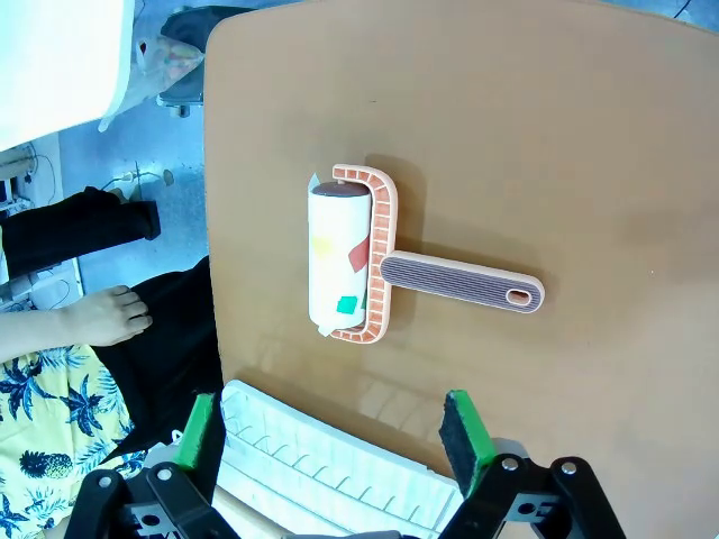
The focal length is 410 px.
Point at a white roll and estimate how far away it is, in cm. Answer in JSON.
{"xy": [338, 207], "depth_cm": 25.9}
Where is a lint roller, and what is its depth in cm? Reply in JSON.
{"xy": [355, 263], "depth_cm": 27.9}
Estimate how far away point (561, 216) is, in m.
0.229
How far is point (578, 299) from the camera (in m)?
0.239
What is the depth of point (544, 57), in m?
0.199
